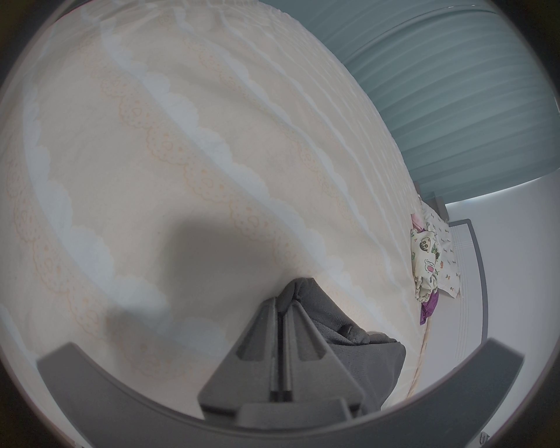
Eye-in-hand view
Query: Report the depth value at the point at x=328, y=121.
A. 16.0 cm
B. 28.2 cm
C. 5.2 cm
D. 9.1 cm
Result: A
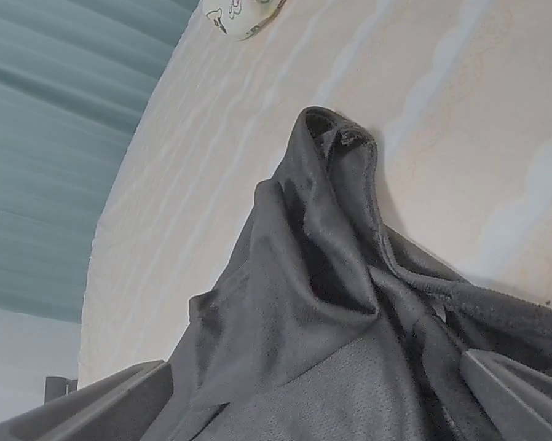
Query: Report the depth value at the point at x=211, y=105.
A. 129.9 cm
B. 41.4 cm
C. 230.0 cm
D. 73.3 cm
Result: B
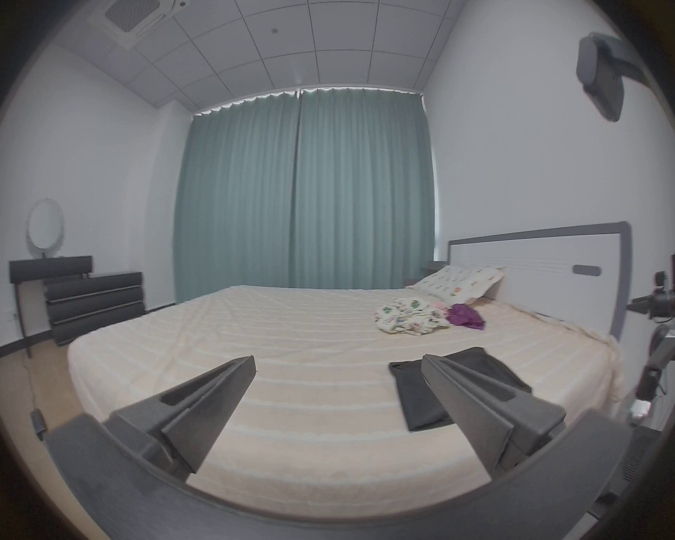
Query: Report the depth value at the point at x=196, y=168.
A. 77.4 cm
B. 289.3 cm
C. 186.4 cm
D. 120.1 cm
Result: C
